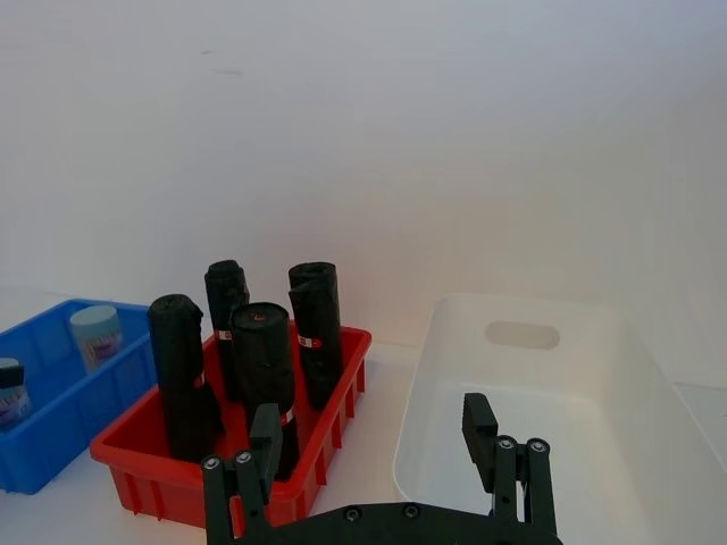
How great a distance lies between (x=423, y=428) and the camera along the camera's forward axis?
1.388 ft

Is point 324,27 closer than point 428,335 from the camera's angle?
No

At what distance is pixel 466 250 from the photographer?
54.2 centimetres

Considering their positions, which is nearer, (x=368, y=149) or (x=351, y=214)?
(x=368, y=149)

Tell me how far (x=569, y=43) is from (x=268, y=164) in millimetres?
363

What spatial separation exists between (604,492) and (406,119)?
0.415 meters

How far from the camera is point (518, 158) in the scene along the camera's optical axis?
0.487m

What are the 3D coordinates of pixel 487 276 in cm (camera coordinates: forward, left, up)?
(54.7, -15.4, -0.4)

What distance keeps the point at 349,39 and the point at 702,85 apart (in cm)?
35.3

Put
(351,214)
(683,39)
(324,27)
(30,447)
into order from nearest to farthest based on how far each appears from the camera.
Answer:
1. (30,447)
2. (683,39)
3. (324,27)
4. (351,214)

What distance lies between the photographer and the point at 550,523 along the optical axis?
4.72 inches

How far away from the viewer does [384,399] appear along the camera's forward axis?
51.2 cm

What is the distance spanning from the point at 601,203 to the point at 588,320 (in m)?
0.127

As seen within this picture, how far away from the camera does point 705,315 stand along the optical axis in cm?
48.9

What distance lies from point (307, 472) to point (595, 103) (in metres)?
0.438

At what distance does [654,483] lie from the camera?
1.119ft

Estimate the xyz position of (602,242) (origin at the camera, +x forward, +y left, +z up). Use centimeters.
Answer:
(49.4, -26.7, 3.4)

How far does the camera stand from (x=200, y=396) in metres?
0.395

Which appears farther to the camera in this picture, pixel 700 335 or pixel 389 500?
pixel 700 335

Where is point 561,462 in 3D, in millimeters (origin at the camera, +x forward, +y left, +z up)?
(412, -186, -176)

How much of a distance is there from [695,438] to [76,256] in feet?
2.708

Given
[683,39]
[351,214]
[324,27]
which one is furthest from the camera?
[351,214]

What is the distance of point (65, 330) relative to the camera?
579 mm
